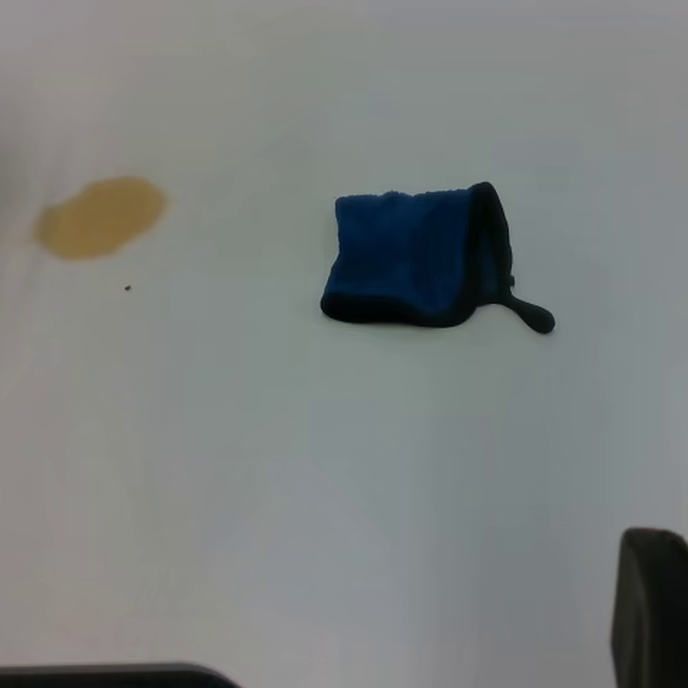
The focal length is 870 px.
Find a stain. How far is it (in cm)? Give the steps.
Location: (111, 211)
Edges: (46, 249), (158, 187)
Span in pixels = √((158 - 46)² + (249 - 187)²) = 128 px
Actual span ≈ 8.9 cm
Distance from the camera = focal length · actual span / span in pixels = 870 · 8.9 / 128 = 60.5 cm
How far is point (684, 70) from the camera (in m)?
0.691
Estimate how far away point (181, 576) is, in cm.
47.7
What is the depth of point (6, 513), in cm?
50.0
